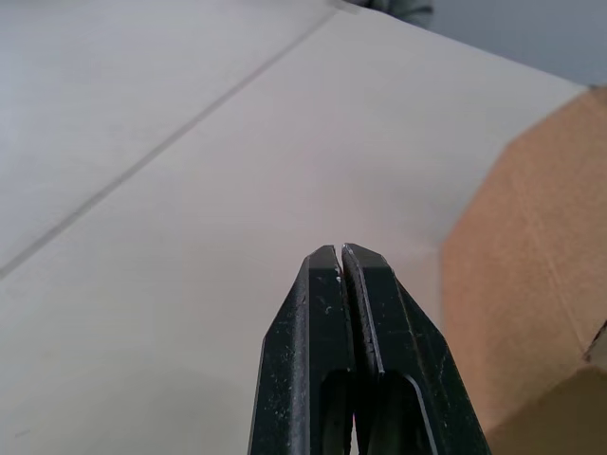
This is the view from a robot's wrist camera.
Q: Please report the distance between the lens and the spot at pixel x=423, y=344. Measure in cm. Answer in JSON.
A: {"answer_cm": 6.3}
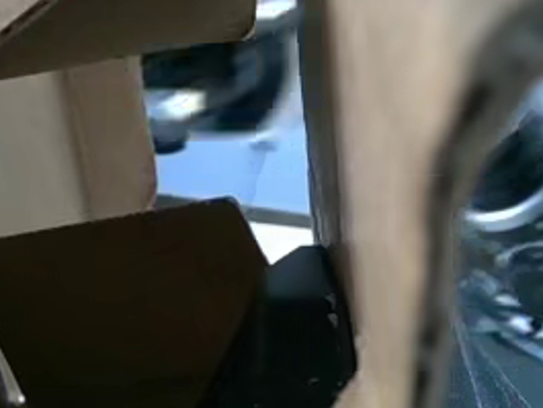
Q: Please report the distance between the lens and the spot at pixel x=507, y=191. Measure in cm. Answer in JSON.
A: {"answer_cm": 41.4}
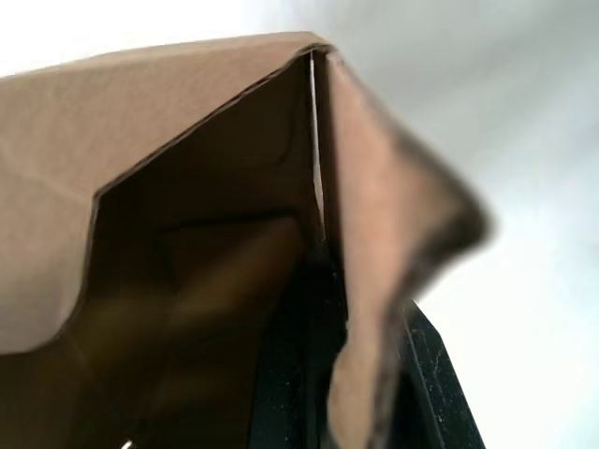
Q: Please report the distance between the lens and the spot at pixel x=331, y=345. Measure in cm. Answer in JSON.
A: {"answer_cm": 6.4}
